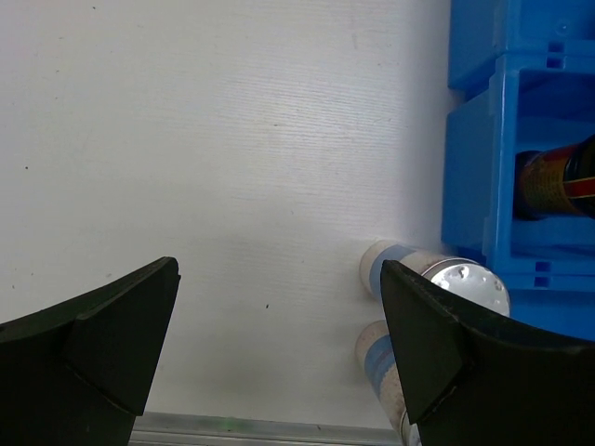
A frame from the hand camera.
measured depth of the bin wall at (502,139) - 0.25 m.
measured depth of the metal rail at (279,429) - 0.37 m.
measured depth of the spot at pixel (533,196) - 0.30 m.
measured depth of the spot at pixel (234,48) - 0.35 m.
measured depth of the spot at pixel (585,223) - 0.36 m.
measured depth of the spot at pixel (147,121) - 0.35 m.
